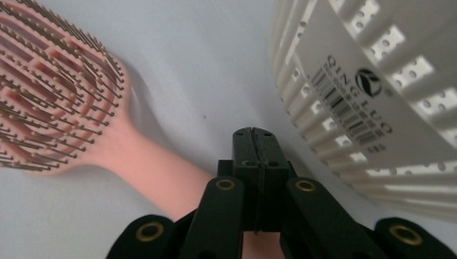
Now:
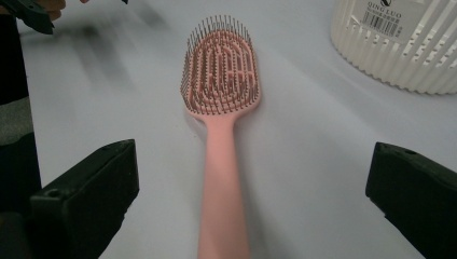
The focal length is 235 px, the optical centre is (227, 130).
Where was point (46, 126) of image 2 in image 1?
out of view
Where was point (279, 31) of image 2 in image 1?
[182, 12]
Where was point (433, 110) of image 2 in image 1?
hidden
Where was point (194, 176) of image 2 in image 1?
out of view
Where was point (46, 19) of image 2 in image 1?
moved
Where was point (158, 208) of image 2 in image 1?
out of view
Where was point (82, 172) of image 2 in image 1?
on the gripper
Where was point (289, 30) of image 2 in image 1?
[200, 13]
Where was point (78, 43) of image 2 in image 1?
out of view
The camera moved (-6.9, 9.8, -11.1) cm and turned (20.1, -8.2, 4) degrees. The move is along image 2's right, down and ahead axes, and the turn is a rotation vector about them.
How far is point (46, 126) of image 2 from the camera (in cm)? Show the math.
Same point in image 1: out of view, so can't triangulate
Estimated depth: about 23.5 cm
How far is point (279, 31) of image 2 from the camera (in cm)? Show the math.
Same point in image 1: (182, 12)
Lens distortion: small
With the camera's turn undone = (182, 12) rotated by (-20.1, 8.2, -4) degrees = (215, 106)
Shift in y = 106 - 31 = 75 px
Pixels from centre = 106 - 130 = -24 px
Depth = (focal length * move down - pixels from centre * move ahead) / shift = (235 * 9.8 - (-24) * (-11.1)) / 75 = (2303 - 266.4) / 75 = 2036.6 / 75 = 27.2 cm
